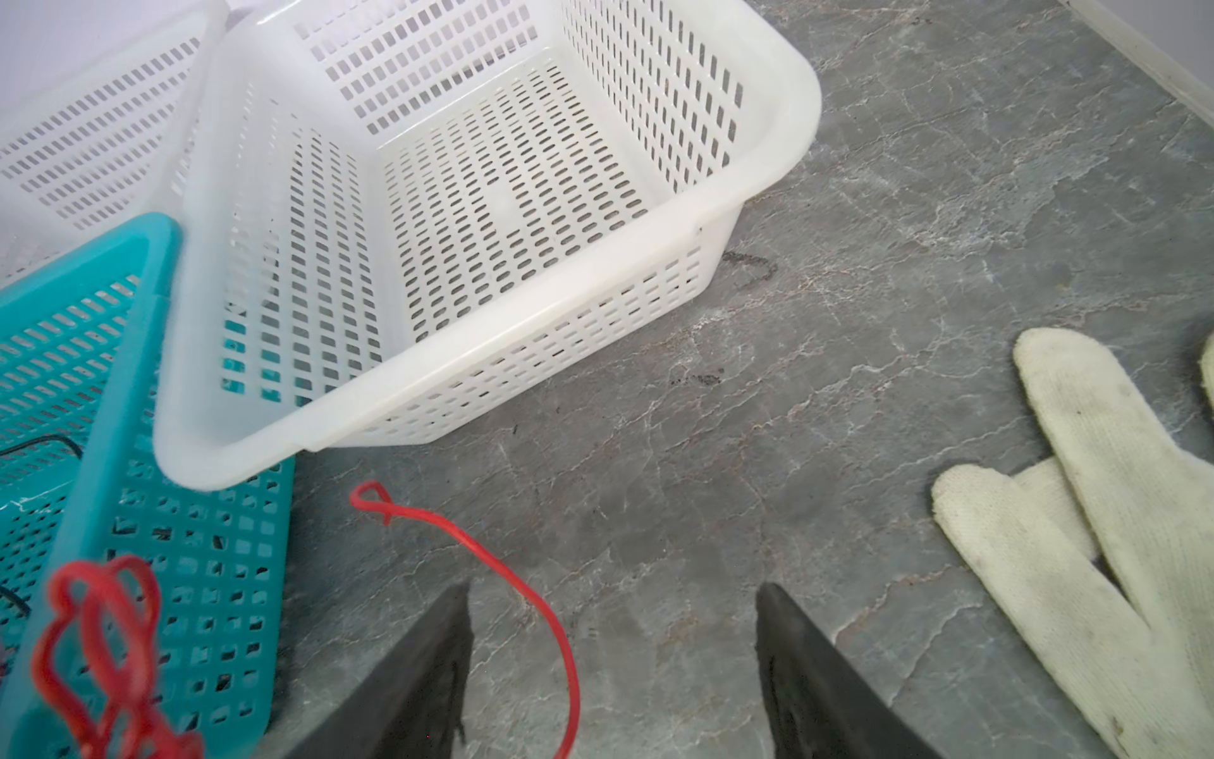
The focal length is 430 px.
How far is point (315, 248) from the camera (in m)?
0.262
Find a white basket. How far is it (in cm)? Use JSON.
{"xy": [432, 146], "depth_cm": 35.6}
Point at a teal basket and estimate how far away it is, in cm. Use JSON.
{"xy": [225, 551], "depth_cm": 19.7}
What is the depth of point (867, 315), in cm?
21.1
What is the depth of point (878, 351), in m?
0.203
